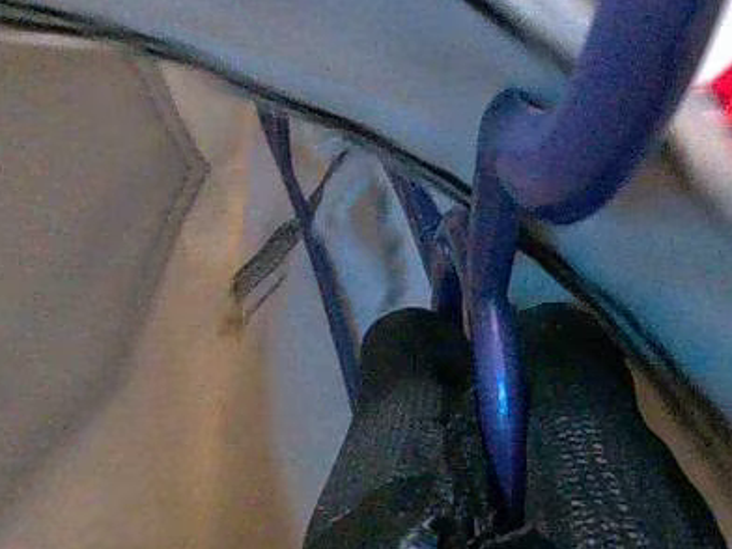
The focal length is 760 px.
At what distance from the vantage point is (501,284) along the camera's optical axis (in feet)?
0.254

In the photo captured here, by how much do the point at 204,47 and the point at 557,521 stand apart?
0.231 ft

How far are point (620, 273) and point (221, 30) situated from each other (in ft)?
0.180

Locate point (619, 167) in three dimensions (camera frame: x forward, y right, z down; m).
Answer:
(0.055, 0.019, -0.008)

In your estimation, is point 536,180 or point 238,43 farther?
point 238,43

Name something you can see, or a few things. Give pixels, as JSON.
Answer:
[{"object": "purple hanger", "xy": [624, 71]}]

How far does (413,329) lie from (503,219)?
0.060 feet

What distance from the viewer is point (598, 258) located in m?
0.079

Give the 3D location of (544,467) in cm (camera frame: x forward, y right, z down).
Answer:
(6.4, 1.5, 1.7)

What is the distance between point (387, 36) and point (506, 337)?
1.39 inches

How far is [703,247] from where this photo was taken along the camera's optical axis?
72 millimetres

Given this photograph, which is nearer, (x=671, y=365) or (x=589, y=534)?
(x=589, y=534)

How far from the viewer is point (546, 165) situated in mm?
58

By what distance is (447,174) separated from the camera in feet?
0.306

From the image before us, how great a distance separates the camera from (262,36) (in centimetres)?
9.1

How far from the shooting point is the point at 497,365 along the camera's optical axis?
2.80 inches

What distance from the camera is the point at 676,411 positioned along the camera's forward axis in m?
0.084
